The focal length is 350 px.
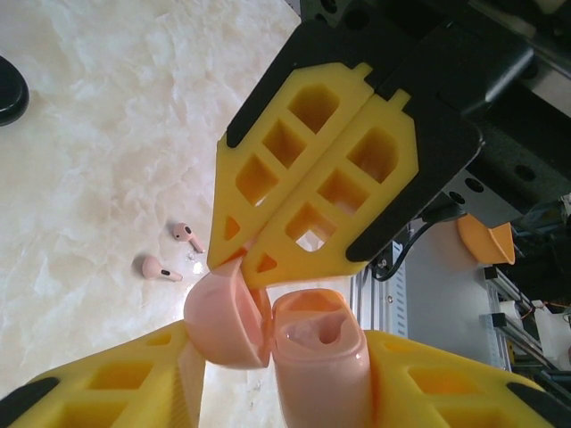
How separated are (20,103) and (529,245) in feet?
13.887

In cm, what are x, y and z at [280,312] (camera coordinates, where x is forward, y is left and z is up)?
(8.1, 0.0, -2.2)

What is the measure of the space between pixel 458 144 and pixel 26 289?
0.764 feet

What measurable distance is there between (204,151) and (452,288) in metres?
0.550

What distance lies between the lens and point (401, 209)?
3.10 inches

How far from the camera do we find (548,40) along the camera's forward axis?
78 mm

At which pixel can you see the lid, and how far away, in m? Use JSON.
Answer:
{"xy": [224, 316], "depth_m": 0.074}

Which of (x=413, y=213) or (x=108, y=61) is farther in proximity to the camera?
(x=108, y=61)

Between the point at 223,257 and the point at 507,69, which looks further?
the point at 223,257

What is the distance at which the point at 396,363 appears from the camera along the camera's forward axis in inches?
2.81

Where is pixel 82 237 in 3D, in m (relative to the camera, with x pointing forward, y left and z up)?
(0.232, 0.131, -0.014)

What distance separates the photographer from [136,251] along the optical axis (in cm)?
25.5

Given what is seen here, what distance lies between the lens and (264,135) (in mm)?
90

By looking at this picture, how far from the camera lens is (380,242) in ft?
0.264

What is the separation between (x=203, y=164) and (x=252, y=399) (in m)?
0.207

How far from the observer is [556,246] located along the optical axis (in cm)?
280.0

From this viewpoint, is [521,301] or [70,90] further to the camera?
[521,301]

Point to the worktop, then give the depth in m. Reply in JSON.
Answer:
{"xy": [88, 178], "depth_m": 0.246}

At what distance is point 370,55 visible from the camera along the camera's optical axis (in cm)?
8.2
